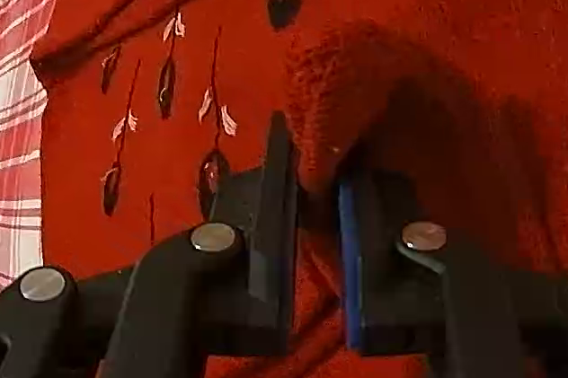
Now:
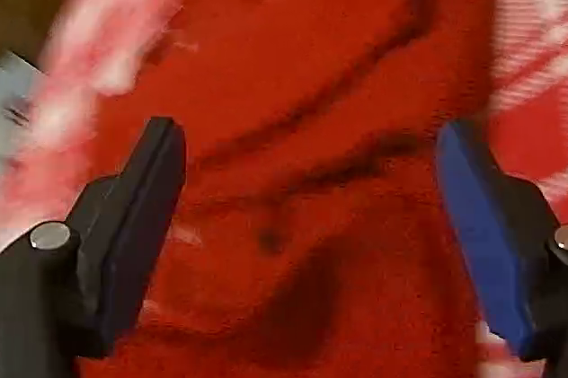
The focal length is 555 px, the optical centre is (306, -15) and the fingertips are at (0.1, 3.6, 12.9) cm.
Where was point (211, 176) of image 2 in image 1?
out of view
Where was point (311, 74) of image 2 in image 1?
out of view
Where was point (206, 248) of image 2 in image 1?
[196, 34]
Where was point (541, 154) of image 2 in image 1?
out of view
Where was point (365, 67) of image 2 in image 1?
out of view
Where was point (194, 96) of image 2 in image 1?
out of view
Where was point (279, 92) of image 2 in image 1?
out of view
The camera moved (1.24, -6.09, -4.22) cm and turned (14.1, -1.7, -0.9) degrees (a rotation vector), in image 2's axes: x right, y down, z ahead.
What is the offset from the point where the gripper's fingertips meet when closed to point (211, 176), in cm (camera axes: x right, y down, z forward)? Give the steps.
Match in image 1: out of view, so can't triangulate
Depth: about 29.7 cm
Right of the camera: about -5.4 cm
Down from the camera: about 10.8 cm
Offset = (right, down, depth) - fingertips = (-5.4, 10.8, 29.7) - (0.1, 3.6, 12.9) = (-5.5, 7.2, 16.8) cm
Between the fingers? no
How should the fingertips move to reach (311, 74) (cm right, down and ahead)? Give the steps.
Match in image 1: out of view, so can't triangulate
Depth: about 27.5 cm
Right of the camera = (x - centre x) * depth / focal length = (311 - 306) * 27.5 / 555 = 0.2 cm
Down from the camera = (y - centre y) * depth / focal length = (74 - (-15)) * 27.5 / 555 = 4.4 cm
Offset = (right, down, depth) - fingertips = (0.2, 4.4, 27.5) - (0.1, 3.6, 12.9) = (0.1, 0.8, 14.6) cm
Between the fingers? no
